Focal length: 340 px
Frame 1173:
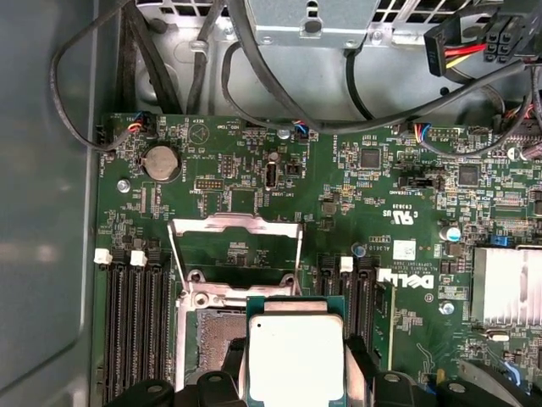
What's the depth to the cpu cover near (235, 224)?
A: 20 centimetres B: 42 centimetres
A
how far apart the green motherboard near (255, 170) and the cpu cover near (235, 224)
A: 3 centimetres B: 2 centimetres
A
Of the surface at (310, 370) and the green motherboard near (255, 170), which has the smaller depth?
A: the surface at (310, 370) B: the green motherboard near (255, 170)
A
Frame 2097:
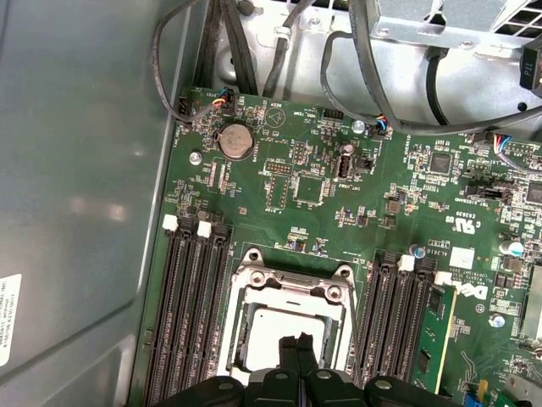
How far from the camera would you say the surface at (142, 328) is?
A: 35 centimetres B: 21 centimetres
B
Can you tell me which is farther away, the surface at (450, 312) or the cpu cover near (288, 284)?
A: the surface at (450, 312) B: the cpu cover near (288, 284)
B
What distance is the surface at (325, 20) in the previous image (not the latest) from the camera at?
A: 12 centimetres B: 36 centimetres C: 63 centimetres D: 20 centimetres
A
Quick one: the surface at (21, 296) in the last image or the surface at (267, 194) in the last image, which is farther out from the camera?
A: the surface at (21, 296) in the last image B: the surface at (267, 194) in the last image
B
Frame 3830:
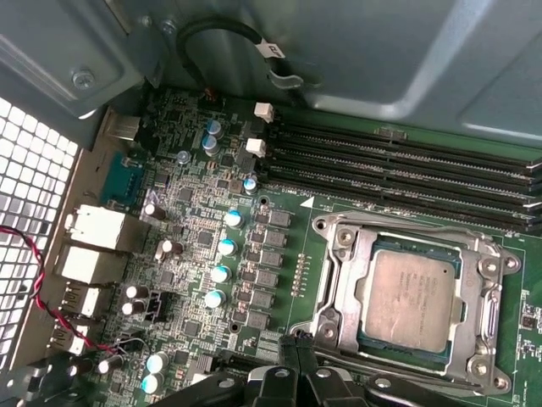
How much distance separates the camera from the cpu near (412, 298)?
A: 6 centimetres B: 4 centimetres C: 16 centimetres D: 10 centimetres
C
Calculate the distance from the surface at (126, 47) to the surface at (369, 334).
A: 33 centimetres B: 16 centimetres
B
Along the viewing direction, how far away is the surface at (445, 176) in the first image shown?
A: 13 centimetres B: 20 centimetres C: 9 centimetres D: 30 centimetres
B
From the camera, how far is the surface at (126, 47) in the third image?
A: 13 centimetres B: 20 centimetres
A
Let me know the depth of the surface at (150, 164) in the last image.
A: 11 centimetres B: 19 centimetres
B
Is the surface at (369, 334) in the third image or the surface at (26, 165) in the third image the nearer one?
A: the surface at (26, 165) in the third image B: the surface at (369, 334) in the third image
A
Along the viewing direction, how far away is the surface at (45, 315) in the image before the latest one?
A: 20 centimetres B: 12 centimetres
B
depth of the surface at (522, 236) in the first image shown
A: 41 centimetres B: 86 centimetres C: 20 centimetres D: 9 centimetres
C
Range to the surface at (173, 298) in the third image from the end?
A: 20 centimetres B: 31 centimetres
A
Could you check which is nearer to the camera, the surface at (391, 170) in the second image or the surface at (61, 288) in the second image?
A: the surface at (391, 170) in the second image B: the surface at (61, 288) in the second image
B
